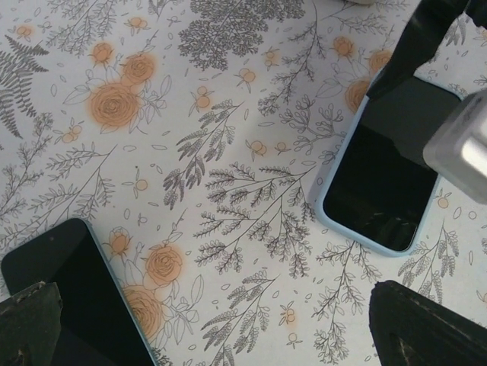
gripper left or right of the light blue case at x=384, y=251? left
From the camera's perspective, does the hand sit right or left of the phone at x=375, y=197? left
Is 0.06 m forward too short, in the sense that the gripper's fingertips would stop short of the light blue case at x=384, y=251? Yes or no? yes
